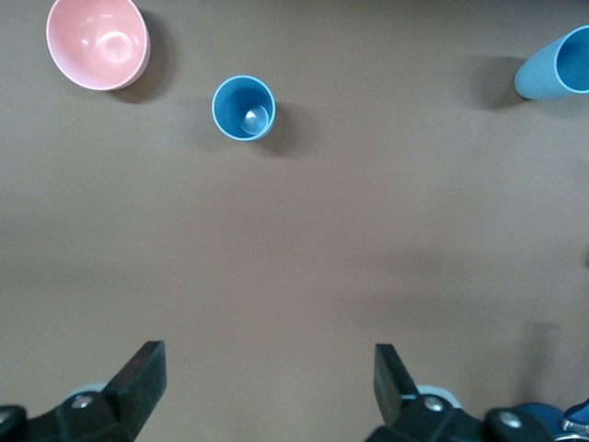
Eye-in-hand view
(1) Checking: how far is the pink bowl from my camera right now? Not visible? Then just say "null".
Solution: 51.8cm
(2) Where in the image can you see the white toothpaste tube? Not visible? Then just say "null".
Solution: null
